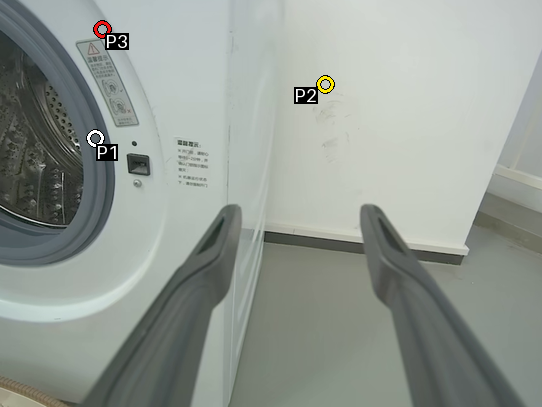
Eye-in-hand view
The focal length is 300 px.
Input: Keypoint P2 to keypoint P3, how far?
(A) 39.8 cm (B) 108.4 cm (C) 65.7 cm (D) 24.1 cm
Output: (C) 65.7 cm
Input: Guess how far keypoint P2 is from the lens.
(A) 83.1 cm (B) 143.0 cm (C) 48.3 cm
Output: (A) 83.1 cm
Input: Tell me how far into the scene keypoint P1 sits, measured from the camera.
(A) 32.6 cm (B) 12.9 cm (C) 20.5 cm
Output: (A) 32.6 cm
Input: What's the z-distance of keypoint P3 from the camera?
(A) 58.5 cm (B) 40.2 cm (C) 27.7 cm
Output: (C) 27.7 cm
